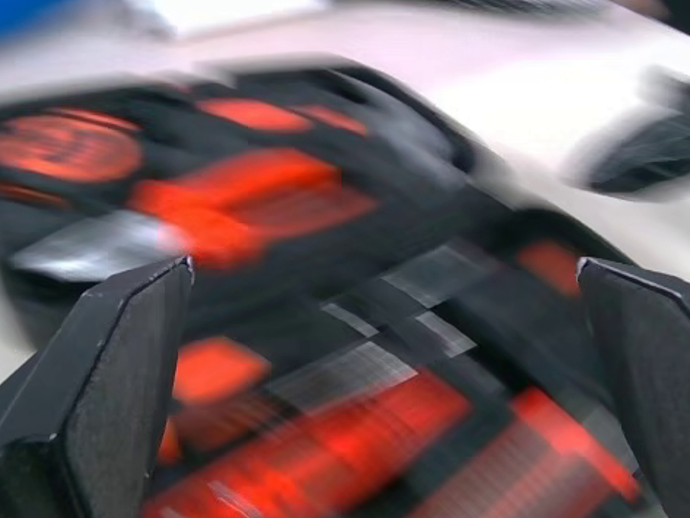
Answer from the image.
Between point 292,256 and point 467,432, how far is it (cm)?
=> 9.0
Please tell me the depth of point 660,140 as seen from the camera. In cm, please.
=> 22.4
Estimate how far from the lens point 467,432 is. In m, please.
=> 0.183
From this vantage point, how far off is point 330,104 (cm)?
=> 30.5
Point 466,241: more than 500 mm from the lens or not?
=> no
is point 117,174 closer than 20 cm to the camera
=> no
